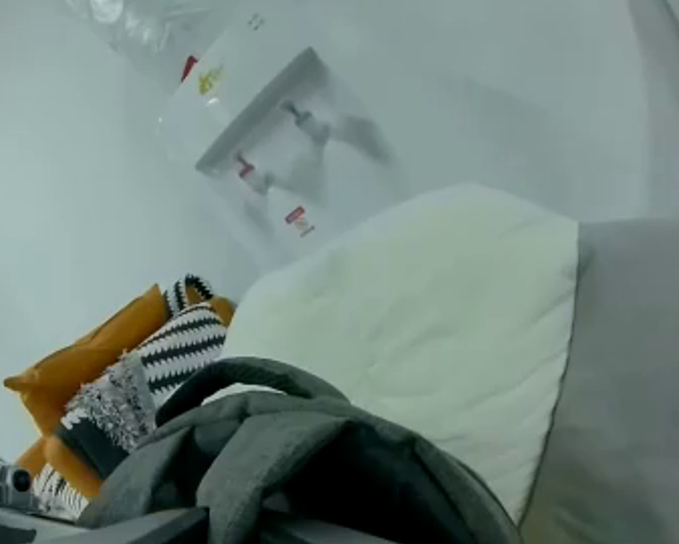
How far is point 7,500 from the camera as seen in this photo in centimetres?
8.9

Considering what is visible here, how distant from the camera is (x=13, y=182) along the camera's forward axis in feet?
2.999

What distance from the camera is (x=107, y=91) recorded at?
2.468 ft

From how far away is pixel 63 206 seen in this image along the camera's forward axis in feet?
3.030

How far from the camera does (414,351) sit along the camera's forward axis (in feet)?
0.976

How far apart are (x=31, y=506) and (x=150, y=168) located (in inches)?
37.43

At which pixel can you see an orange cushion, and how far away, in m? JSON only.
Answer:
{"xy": [89, 357], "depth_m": 0.509}

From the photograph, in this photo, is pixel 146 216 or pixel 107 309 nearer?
pixel 146 216

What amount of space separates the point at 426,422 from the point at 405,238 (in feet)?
0.581

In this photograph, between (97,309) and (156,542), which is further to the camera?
(97,309)

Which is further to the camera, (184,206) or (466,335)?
(184,206)

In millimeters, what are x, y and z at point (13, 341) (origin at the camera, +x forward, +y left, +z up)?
(1344, 2320, -356)

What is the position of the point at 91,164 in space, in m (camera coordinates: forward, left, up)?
(0.847, 0.806, 0.440)

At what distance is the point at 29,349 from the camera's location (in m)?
1.333

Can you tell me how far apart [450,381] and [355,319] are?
0.115m

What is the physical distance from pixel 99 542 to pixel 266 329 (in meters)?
0.342

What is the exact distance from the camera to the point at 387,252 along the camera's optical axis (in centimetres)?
33.2

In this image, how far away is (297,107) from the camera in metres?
0.429
